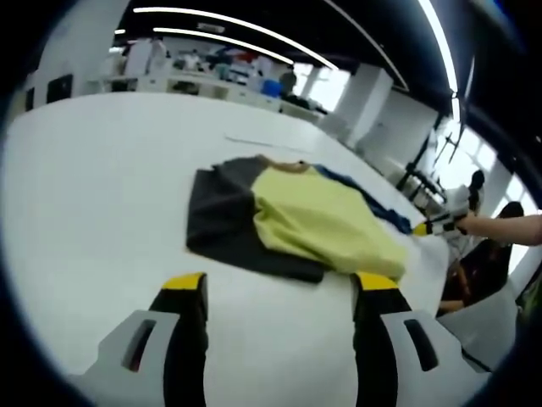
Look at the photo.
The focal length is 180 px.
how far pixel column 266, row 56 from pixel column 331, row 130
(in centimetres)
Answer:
~436.4 cm
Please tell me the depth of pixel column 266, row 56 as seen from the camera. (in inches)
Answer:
~179.2 in
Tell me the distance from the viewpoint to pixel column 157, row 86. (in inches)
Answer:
~53.9 in
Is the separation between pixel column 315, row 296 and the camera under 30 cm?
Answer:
Yes
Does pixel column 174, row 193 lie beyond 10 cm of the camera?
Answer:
Yes
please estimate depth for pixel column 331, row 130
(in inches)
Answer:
~98.8 in
